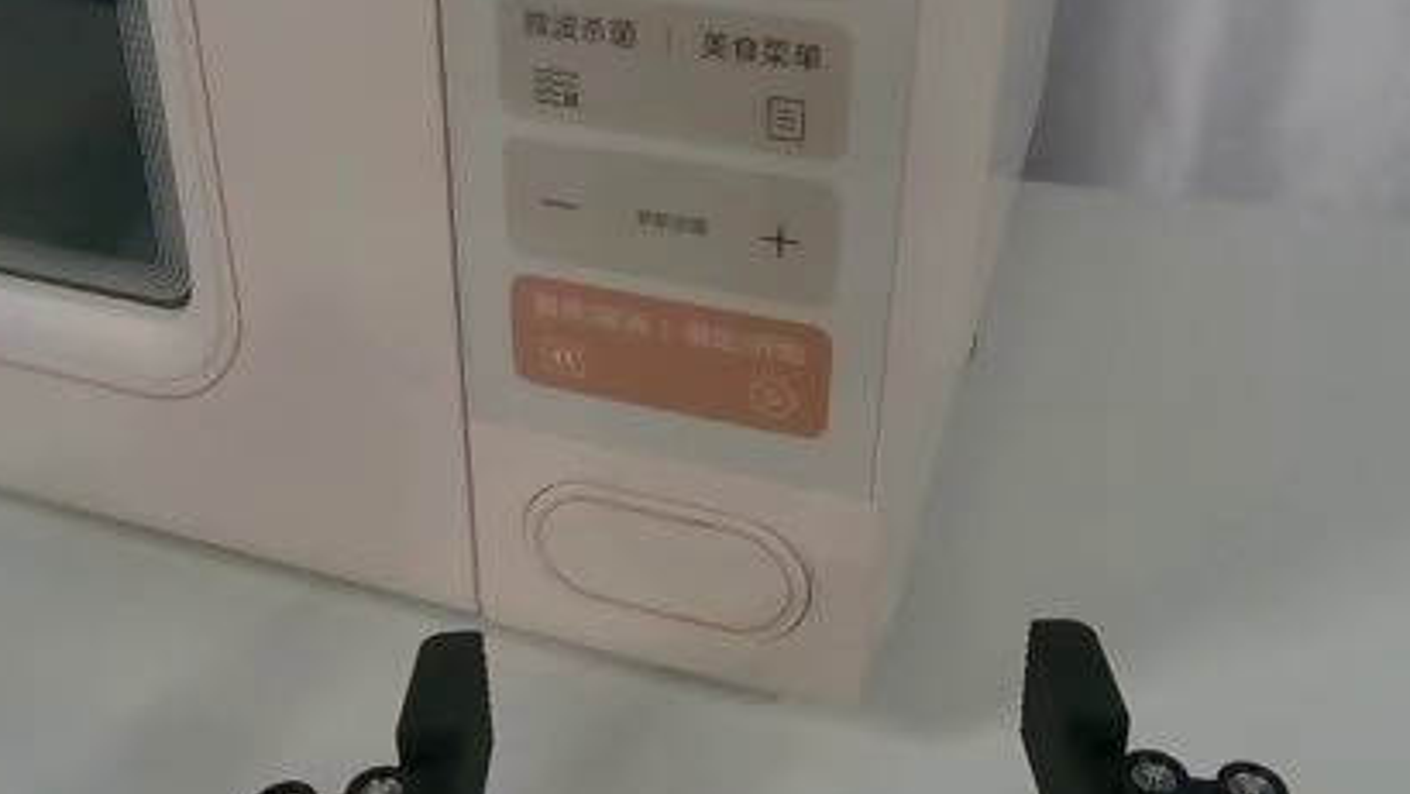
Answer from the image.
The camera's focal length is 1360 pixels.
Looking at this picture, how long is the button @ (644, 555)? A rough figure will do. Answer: roughly 0.06 m
